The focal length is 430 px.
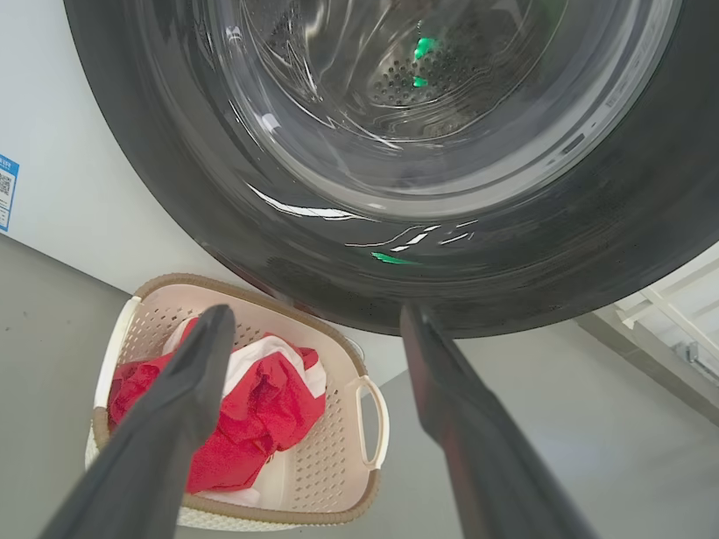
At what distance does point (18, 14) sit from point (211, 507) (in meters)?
0.415

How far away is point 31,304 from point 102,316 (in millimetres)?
72

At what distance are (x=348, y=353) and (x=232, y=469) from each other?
0.193 m

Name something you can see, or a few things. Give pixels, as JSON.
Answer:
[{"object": "basket", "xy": [364, 498]}]

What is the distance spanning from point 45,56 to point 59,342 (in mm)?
277

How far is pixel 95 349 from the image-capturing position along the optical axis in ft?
1.427

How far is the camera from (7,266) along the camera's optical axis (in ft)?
1.352

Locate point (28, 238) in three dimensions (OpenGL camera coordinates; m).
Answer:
(-0.360, 0.034, -0.421)

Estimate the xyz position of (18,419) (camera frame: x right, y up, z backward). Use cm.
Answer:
(-31.3, -13.9, -35.0)

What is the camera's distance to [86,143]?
1.173ft

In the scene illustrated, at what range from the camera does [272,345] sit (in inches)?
17.34

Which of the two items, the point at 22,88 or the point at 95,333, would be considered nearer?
the point at 22,88

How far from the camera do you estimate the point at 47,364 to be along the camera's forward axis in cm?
39.3

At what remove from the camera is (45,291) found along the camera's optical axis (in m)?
0.428

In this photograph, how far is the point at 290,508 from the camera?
476mm

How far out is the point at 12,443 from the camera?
1.107ft
